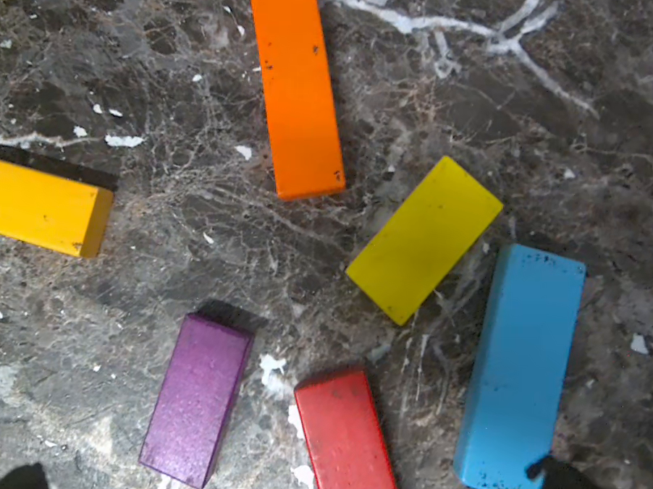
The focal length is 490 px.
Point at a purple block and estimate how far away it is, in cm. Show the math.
Pixel: (192, 412)
Edges: (161, 390), (230, 413)
Apparent size = sqrt((230 - 161)^2 + (413 - 390)^2) = 73 px
Physical size ≈ 3.0 cm
Depth = focal length * physical size / apparent size = 490 * 3.0 / 73 = 20.1 cm
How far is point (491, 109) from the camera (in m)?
0.211
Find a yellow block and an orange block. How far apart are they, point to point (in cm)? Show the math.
Yellow block: pixel (447, 210), depth ≈ 19.3 cm
Orange block: pixel (308, 162), depth ≈ 20.3 cm
Gap in the image plane ≈ 5.8 cm
Depth gap = 20.3 - 19.3 = 1.0 cm
Straight-line distance = sqrt(gap in the image plane^2 + depth gap^2) = sqrt(5.8^2 + 1.0^2) = 5.9 cm
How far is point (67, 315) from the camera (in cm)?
22.2
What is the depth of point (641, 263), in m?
0.196
